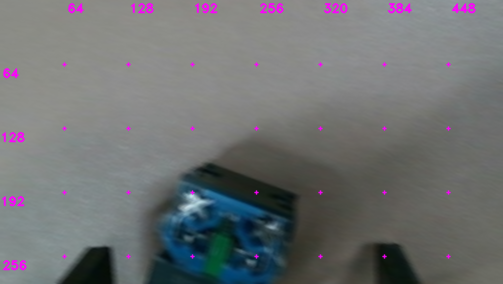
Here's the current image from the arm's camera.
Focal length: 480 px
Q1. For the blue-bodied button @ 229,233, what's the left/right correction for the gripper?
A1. Left 0.2 centimetres

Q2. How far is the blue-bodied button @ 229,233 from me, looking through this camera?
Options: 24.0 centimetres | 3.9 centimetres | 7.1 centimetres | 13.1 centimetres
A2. 13.1 centimetres

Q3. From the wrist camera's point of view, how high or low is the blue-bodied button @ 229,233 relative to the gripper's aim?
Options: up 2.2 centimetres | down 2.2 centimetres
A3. up 2.2 centimetres

